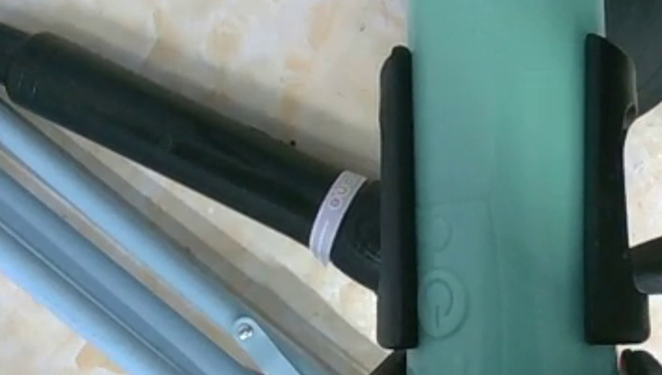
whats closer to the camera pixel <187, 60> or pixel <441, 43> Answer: pixel <441, 43>
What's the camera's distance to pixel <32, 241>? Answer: 36.0 centimetres
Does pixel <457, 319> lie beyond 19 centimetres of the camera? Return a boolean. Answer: false
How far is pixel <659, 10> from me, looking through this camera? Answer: 27.0 centimetres
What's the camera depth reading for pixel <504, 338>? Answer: 11.0 centimetres
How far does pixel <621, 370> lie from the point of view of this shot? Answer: 12.3 centimetres
